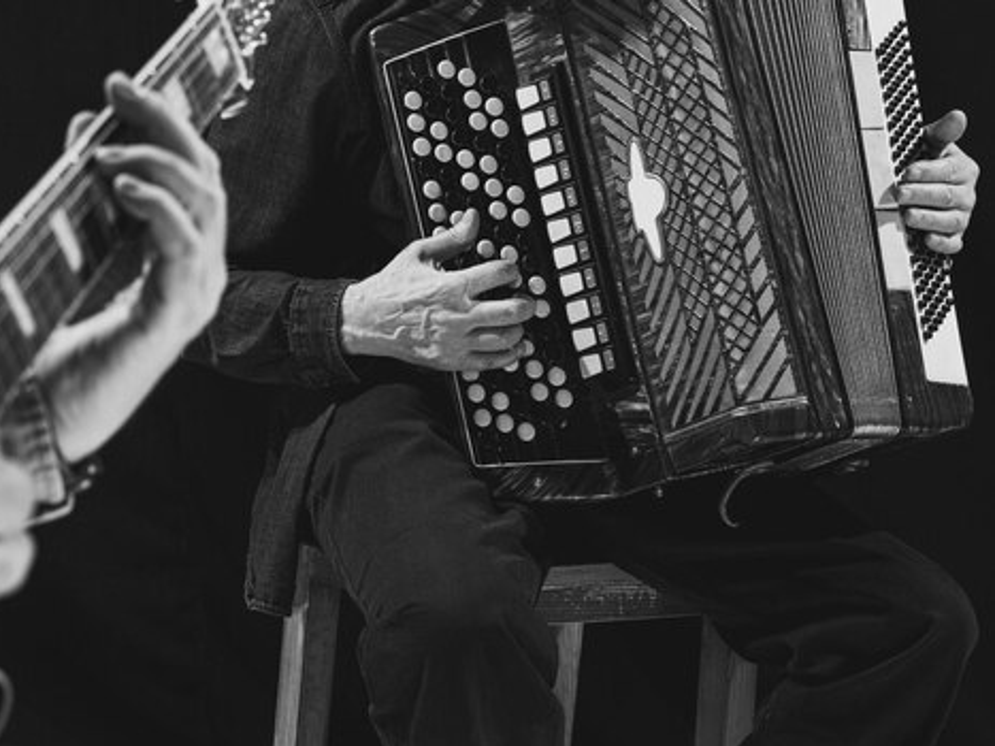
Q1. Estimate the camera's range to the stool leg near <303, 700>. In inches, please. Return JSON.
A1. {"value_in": 92.9}

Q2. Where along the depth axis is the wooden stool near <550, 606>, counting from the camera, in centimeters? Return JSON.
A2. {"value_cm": 239.0}

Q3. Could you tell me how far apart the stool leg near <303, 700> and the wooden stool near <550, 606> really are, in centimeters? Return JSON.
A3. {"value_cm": 23.9}

